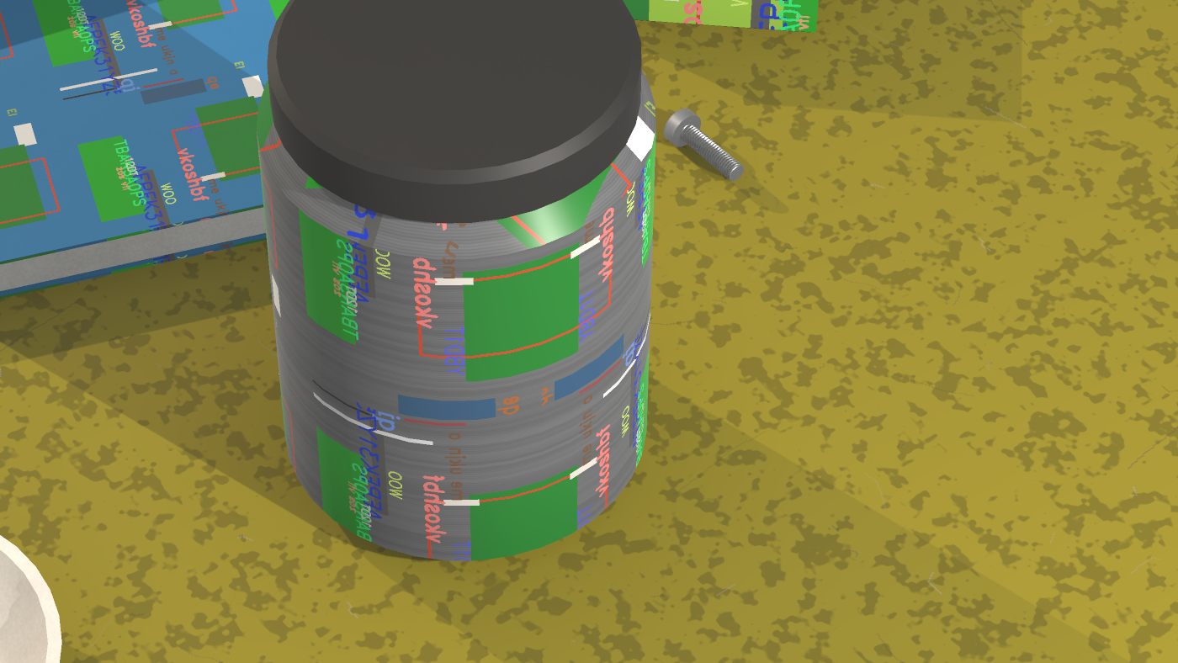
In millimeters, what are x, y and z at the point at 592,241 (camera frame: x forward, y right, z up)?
(670, 1, 18)

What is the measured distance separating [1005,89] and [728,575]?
0.179 metres

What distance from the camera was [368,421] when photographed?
0.701 meters

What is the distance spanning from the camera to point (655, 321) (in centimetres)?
78.7

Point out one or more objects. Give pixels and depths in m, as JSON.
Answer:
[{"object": "bolt", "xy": [692, 135], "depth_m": 0.822}]

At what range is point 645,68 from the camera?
2.785 ft

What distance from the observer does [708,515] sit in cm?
74.6

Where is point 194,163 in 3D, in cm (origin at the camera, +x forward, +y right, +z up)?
(80.5, -9.8, 4.2)

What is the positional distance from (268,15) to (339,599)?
0.606 feet

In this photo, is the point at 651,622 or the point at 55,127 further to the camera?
the point at 55,127

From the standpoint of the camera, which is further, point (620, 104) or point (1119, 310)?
point (1119, 310)

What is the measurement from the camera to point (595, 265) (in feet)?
2.218

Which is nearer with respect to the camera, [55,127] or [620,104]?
[620,104]

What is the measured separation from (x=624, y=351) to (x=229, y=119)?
15.7cm

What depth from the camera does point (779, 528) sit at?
743 mm

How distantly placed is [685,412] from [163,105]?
15.9 centimetres

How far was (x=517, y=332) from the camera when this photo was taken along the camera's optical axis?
677 millimetres

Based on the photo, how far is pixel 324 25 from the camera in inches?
26.61
